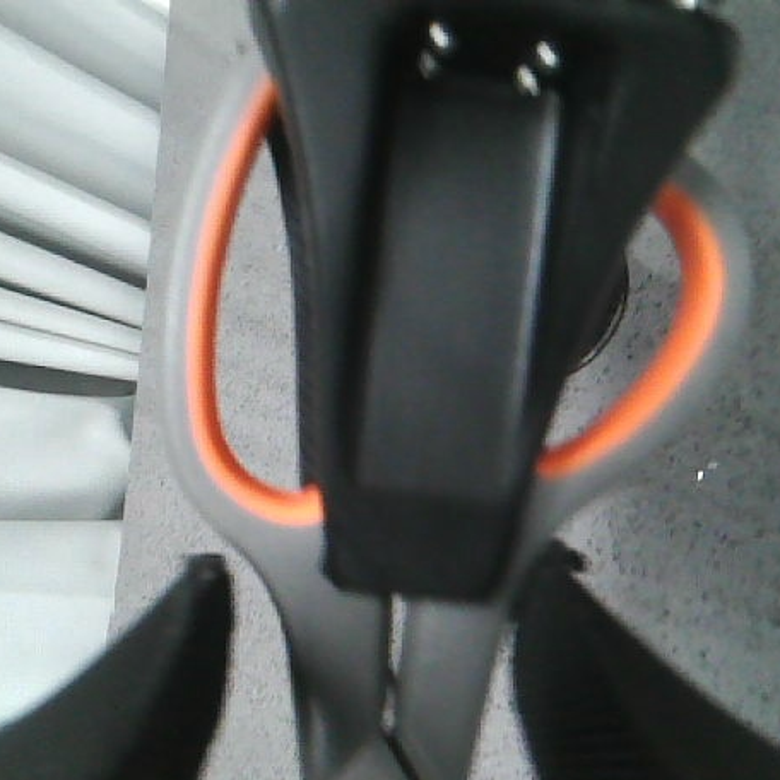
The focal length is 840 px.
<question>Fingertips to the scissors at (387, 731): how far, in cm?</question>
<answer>1.9 cm</answer>
